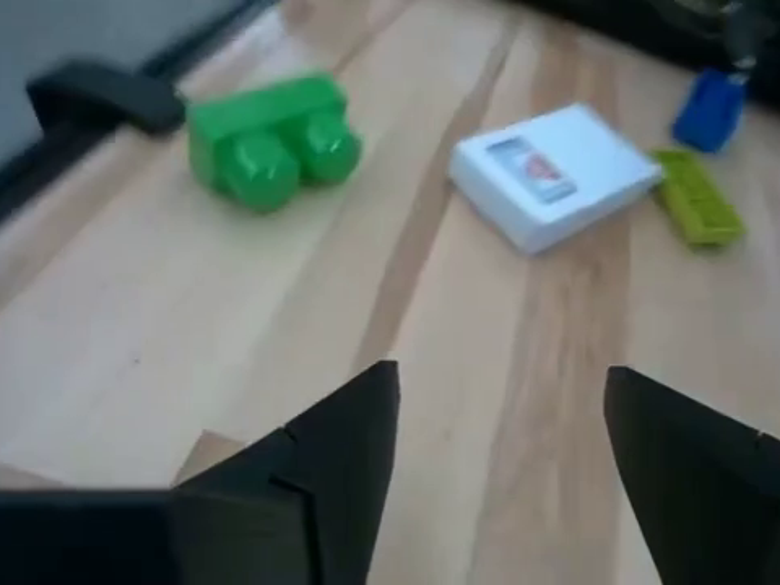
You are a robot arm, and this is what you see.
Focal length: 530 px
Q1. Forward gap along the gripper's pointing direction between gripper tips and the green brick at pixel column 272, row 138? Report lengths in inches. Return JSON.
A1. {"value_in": 4.7}

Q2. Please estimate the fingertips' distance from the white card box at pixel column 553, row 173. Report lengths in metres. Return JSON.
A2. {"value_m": 0.164}

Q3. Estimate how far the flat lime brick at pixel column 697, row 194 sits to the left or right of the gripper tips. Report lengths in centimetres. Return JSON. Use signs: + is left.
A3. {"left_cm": -12.1}

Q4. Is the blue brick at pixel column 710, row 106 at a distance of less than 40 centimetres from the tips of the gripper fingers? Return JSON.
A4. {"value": true}

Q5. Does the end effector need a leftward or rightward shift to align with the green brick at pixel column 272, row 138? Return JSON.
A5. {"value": "left"}

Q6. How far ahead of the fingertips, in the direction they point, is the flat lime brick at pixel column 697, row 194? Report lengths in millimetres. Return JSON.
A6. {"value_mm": 189}

